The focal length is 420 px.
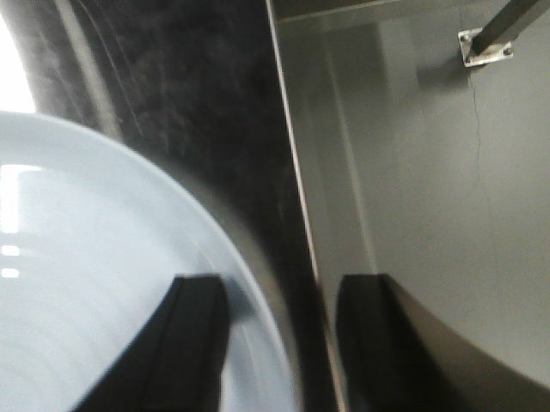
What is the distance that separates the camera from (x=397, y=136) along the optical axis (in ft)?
3.025

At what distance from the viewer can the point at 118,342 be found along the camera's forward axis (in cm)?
13.3

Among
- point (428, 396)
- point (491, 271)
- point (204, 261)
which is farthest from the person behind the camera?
point (491, 271)

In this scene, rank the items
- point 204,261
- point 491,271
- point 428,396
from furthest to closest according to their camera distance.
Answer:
point 491,271
point 204,261
point 428,396

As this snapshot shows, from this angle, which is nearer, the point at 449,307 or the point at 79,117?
the point at 79,117

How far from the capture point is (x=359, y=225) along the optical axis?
91.2 centimetres

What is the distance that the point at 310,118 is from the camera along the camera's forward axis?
0.950 metres

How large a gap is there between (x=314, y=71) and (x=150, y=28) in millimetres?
856

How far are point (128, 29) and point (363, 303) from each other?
114 mm

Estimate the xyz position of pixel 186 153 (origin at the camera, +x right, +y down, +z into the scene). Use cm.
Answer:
(-2.9, -1.3, 13.9)

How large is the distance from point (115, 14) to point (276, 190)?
80 millimetres

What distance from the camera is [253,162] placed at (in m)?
0.137

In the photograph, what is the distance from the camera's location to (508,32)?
73.0cm

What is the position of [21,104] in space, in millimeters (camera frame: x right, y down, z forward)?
(-85, -30, 145)

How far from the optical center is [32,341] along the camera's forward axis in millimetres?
136

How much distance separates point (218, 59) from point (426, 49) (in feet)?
2.971

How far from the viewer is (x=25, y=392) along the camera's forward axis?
13.5 cm

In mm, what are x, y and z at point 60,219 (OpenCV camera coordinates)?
(-67, 8, 136)

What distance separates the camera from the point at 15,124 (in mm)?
132

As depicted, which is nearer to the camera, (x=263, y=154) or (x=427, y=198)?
(x=263, y=154)

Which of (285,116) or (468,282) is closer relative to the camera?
(285,116)

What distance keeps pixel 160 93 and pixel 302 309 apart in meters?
0.083

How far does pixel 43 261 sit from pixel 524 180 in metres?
0.944
